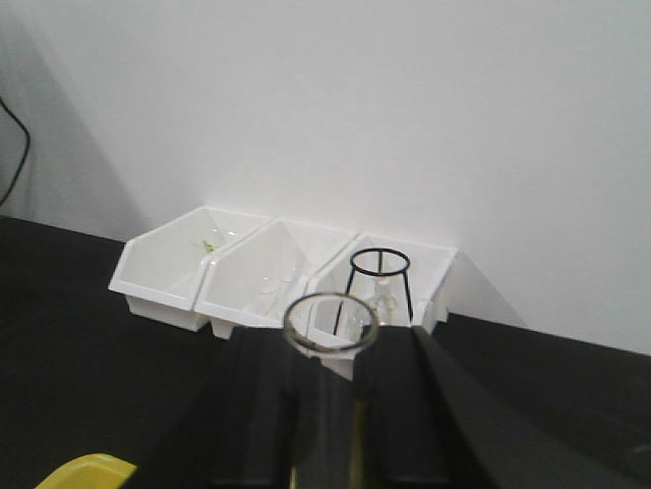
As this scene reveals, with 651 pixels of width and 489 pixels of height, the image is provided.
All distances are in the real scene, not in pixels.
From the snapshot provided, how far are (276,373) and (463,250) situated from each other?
27.17 inches

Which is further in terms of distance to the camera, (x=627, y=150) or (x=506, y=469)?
(x=627, y=150)

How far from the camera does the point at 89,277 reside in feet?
3.041

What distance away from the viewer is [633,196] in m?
0.631

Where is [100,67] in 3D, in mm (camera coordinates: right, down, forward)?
(-412, -296, 936)

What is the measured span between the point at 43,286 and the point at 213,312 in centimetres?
40.0

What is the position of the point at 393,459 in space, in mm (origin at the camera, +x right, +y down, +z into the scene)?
(11, 35, 77)

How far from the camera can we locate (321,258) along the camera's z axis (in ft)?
2.787

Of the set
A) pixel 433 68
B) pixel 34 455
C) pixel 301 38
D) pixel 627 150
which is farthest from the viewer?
pixel 301 38

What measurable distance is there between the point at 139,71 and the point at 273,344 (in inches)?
35.60

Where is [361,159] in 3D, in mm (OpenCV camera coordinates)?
(59, -105, 771)

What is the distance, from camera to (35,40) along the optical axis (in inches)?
38.77

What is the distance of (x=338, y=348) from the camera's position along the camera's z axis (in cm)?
9.8

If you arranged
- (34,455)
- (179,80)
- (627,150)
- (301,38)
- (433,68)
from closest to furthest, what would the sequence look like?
1. (34,455)
2. (627,150)
3. (433,68)
4. (301,38)
5. (179,80)

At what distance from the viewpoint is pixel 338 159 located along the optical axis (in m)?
0.789

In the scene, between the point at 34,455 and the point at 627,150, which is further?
the point at 627,150

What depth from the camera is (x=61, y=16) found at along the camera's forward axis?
0.936 m

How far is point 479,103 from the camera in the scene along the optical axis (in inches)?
26.42

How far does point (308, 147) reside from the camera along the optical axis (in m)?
0.804

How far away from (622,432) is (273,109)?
636 millimetres

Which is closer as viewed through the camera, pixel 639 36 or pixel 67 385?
pixel 639 36

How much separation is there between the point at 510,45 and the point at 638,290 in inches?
14.23

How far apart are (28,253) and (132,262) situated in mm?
386
